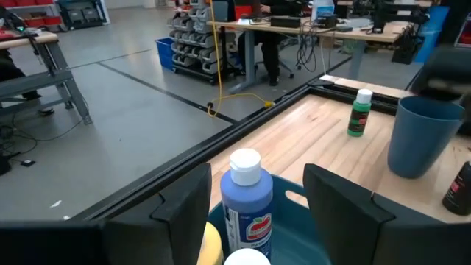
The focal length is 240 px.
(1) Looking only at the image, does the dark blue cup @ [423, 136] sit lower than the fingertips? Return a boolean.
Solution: False.
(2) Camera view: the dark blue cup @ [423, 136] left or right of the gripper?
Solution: Right for the dark blue cup @ [423, 136].
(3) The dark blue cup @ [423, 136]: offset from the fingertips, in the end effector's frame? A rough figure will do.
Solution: The gripper should go 0.26 m right, 0.07 m down and 0.23 m forward.
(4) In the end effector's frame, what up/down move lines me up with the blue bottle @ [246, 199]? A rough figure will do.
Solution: In gripper coordinates, the vertical correction needed to align with the blue bottle @ [246, 199] is 0.07 m down.
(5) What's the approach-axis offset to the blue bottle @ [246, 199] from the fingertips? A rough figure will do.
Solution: It's 0.08 m.
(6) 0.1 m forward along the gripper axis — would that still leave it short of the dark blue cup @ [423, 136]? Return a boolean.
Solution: true
